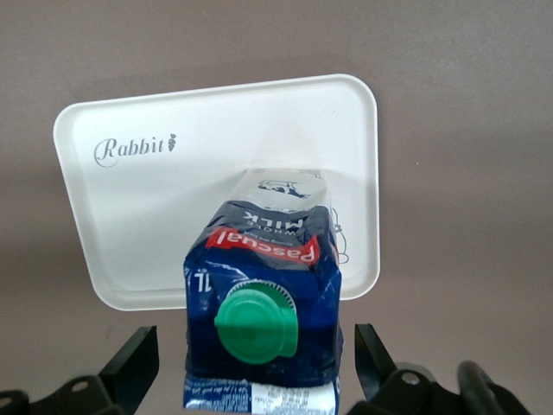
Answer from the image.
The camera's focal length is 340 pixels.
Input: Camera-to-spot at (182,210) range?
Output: approx. 335 mm
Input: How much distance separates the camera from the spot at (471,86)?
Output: approx. 293 mm
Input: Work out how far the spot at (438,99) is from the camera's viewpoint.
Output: approx. 298 mm
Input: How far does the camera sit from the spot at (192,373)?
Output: approx. 147 mm
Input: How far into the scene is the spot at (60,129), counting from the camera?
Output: approx. 316 mm
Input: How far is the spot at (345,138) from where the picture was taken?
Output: approx. 307 mm
